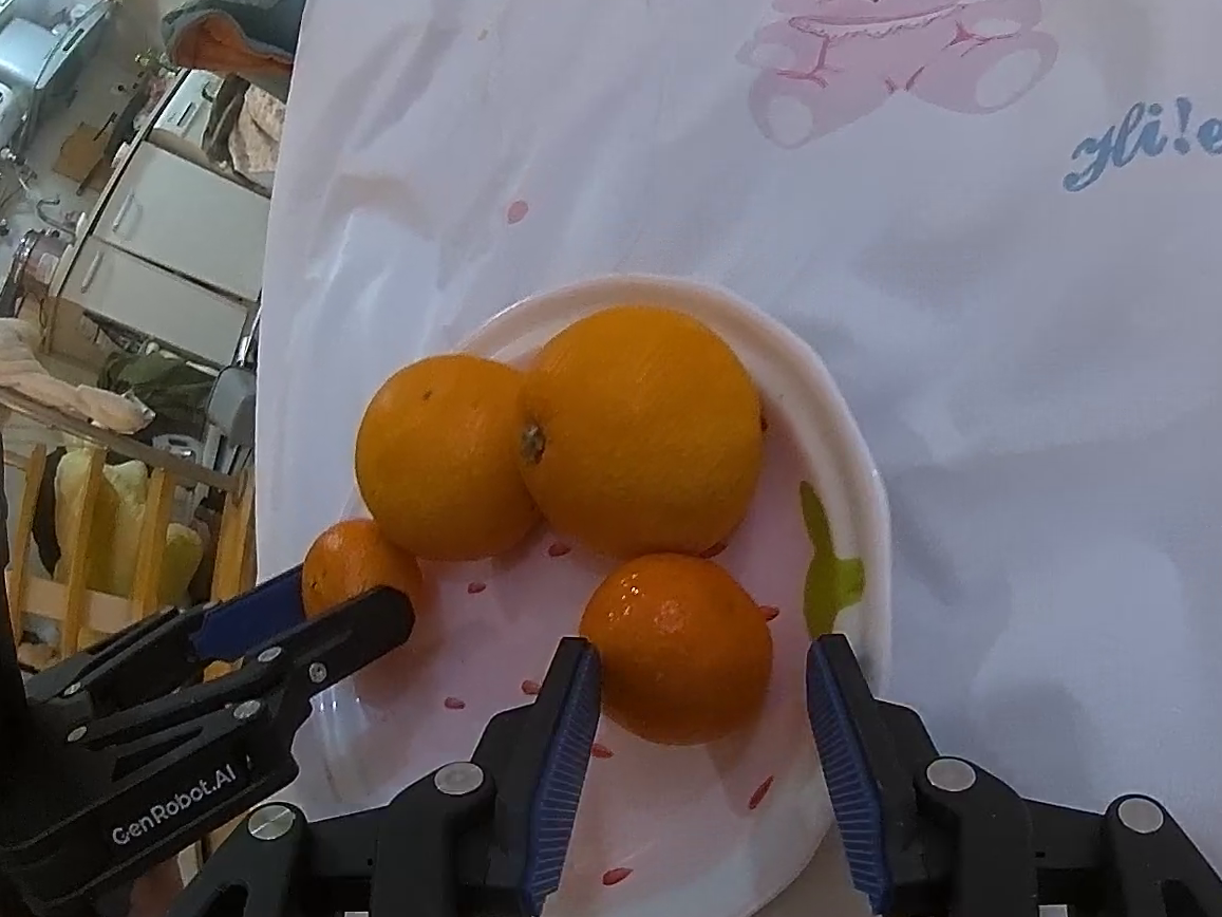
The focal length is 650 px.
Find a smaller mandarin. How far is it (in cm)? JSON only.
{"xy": [677, 650], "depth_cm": 12.5}
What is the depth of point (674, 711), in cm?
12.6
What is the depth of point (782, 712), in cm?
13.7
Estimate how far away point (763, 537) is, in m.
0.156
